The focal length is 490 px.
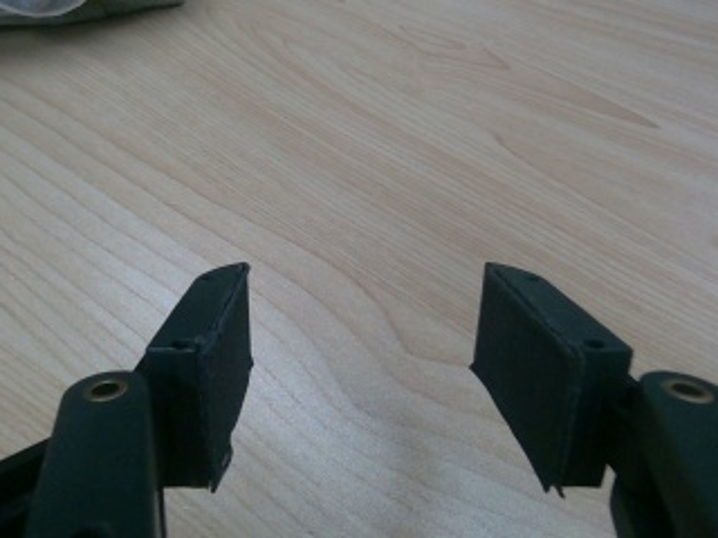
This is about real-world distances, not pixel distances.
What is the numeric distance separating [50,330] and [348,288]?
0.328 feet

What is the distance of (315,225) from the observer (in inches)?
7.22

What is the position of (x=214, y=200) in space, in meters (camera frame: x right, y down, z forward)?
(-0.057, -0.027, 0.186)

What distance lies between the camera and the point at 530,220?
0.192 metres

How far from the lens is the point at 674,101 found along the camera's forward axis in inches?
9.41

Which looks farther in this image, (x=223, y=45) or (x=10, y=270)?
(x=223, y=45)

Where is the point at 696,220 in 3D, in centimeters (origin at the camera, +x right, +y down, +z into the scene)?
(13.1, -1.9, 19.9)

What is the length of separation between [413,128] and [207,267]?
10.9cm

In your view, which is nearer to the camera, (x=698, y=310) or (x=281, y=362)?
(x=281, y=362)

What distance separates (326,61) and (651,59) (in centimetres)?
16.5

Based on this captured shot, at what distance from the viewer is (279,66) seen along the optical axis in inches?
9.22

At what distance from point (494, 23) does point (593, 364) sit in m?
0.246

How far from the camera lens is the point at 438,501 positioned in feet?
0.443

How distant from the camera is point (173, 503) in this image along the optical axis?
127 millimetres

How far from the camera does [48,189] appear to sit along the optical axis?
183 mm

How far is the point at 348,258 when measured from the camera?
17.6 centimetres

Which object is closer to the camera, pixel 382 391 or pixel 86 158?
pixel 382 391
